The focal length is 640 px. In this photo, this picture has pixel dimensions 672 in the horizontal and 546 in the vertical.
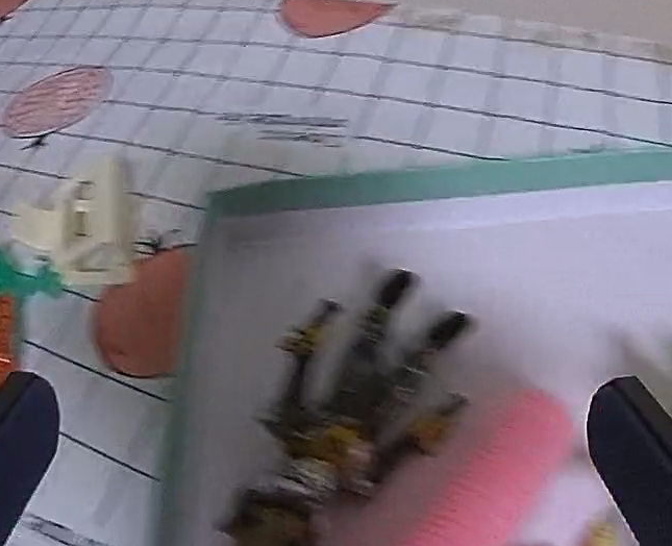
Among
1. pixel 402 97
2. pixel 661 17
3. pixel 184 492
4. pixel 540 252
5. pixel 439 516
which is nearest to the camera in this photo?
pixel 439 516

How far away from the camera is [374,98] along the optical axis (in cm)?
30.9

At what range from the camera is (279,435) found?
7.54 inches

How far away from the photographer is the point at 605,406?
3.92 inches

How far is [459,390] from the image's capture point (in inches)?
8.50

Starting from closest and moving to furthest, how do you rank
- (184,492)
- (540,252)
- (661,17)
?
(184,492) < (540,252) < (661,17)

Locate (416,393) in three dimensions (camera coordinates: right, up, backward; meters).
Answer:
(0.028, -0.042, -0.218)

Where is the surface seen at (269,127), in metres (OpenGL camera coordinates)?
(-0.033, 0.071, -0.307)

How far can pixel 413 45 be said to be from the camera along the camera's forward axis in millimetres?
328

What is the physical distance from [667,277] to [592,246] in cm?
3.3

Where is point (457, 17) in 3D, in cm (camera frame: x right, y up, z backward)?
(7.0, 14.2, -33.5)

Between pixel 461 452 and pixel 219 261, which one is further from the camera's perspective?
pixel 219 261

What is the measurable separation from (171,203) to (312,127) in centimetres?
7.7

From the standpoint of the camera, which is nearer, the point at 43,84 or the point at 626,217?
the point at 626,217

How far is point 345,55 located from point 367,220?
0.12 metres

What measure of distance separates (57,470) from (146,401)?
45 millimetres

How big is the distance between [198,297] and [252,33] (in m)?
0.20

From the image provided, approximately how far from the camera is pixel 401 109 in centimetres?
30.2

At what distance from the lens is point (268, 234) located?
25.9cm

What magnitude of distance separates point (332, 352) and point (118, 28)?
0.963ft

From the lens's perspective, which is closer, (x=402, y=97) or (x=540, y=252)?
(x=540, y=252)

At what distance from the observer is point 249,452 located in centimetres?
21.4

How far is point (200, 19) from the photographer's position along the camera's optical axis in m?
0.37
